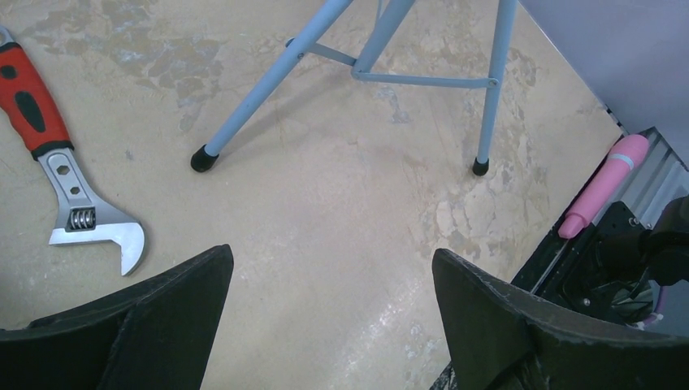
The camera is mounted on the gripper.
**sideways offset the red-handled wrench @ (92, 223) vs gripper**
209 millimeters left or so.

**How much further along its pointing direction must the tool tip go to reach the level of the red-handled wrench @ (92, 223)?**
97 millimeters ahead.

